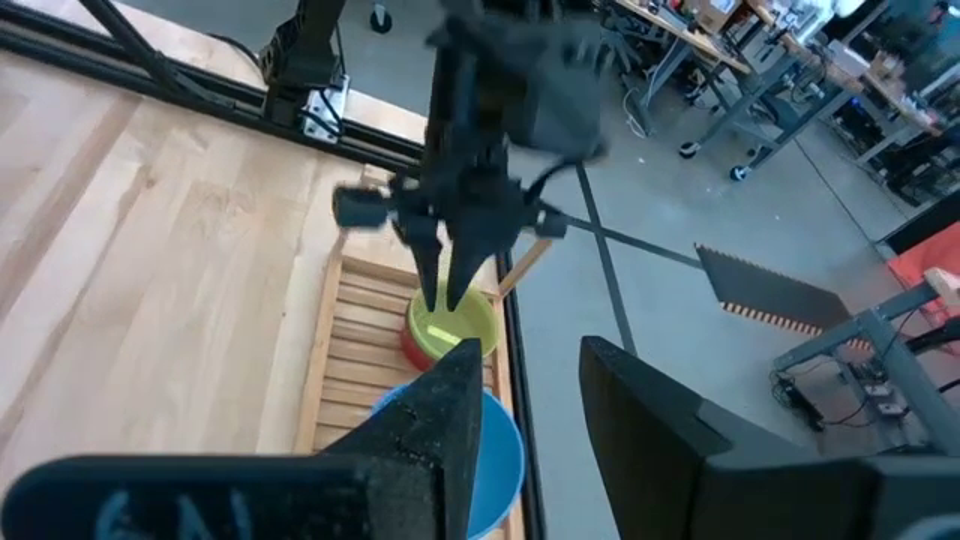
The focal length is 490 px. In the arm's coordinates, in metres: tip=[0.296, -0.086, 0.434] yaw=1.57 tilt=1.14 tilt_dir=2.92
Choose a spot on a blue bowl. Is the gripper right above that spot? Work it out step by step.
Blue bowl: pixel (498, 480)
Going straight down, the gripper lands: below the image
Gap right in the image ≈ 0.160 m
Gap up in the image ≈ 0.095 m
Image right, in the arm's axes = (cos(yaw), sin(yaw)) = (cos(1.57), sin(1.57)) = (0.001, 1.000)
Image up, in the arm's axes = (-sin(yaw), cos(yaw)) = (-1.000, 0.001)
Move = gap right × image right + gap up × image up = 0.160 × (0.001, 1.000) + 0.095 × (-1.000, 0.001) = (-0.095, 0.160) m
Goal = tip + move = (0.296, -0.086) + (-0.095, 0.160) = (0.201, 0.074) m
Distance to move = √((-0.095)² + 0.160²) = 0.186 m
Lined up (within 0.02 m)? 0.186 ≥ 0.02, so no
